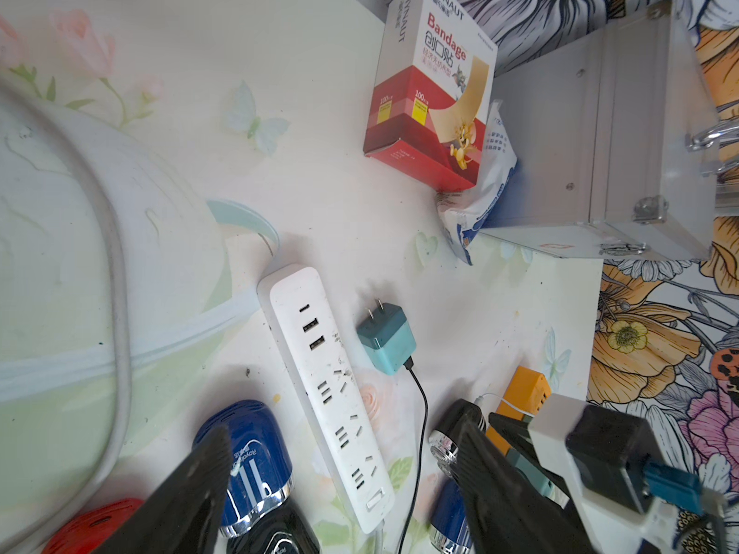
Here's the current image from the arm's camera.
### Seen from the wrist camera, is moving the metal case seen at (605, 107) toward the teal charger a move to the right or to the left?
Left

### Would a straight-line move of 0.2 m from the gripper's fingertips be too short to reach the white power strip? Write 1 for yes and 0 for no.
0

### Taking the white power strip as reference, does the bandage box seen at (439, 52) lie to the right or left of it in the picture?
Right

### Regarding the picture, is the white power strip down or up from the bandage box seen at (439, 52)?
Down

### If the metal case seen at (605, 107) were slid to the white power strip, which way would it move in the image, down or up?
Down

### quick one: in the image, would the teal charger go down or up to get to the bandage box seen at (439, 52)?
Up

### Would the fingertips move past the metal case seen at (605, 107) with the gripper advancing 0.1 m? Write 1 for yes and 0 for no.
0

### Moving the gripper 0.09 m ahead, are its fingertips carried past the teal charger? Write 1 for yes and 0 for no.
0

